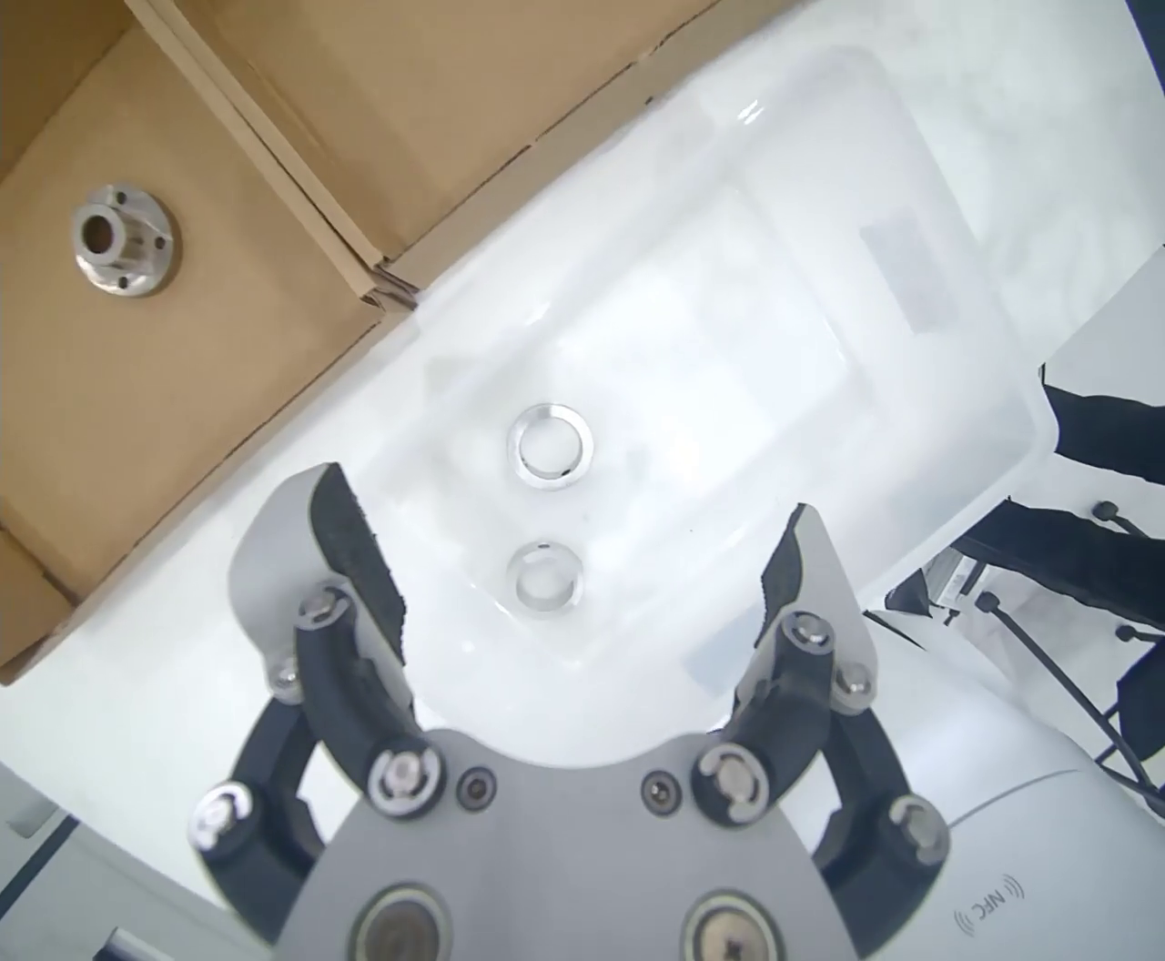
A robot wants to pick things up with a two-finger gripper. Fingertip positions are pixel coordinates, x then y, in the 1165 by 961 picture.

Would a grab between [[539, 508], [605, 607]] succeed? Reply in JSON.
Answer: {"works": false, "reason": "slips"}

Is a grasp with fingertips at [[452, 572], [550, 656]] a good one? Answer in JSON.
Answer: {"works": false, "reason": "misses"}

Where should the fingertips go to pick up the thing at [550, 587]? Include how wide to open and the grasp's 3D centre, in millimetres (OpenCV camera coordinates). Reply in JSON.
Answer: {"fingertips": [[488, 582], [600, 574]], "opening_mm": 72, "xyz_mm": [-15, 60, 281]}

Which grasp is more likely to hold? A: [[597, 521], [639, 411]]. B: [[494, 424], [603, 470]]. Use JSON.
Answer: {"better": "B", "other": "misses"}

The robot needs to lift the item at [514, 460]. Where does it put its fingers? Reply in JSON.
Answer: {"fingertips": [[491, 461], [611, 429]]}

